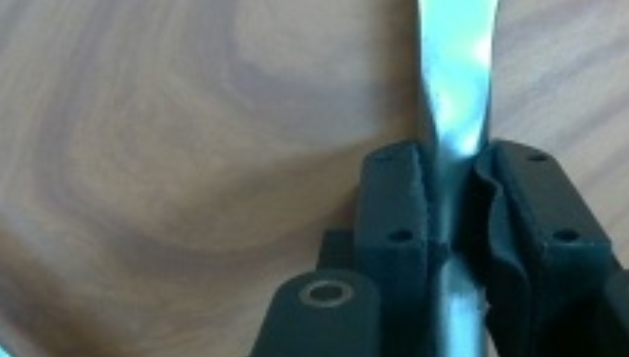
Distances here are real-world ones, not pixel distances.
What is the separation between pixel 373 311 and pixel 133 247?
46 mm

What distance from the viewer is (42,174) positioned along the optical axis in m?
0.10

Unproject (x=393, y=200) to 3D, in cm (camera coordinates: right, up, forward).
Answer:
(1.1, -0.3, 8.5)

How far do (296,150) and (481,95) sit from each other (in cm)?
3.1

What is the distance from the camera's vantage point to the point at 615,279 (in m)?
0.07

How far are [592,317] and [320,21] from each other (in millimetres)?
62

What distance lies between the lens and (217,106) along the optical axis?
0.10 metres

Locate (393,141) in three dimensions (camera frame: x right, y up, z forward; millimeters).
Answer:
(13, 6, 100)

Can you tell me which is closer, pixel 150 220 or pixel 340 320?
pixel 340 320

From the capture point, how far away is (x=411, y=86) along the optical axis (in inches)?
3.96

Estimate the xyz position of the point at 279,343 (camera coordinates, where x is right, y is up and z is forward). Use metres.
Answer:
(-0.004, -0.017, 0.066)

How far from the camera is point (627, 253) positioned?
0.12 meters

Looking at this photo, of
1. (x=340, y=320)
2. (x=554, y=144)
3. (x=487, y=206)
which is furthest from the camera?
(x=554, y=144)

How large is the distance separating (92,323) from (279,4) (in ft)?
0.18

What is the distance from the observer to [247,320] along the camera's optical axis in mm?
105

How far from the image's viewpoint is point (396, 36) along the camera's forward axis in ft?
0.34

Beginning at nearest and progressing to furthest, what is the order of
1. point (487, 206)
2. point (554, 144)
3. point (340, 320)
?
1. point (340, 320)
2. point (487, 206)
3. point (554, 144)

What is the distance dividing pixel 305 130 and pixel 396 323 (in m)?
0.04

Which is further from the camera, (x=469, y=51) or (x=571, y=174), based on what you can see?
(x=571, y=174)

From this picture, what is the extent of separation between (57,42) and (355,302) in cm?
5.8

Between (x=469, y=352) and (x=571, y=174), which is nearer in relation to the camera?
(x=469, y=352)

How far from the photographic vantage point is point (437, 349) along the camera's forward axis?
0.10 m

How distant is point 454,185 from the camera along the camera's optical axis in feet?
0.31
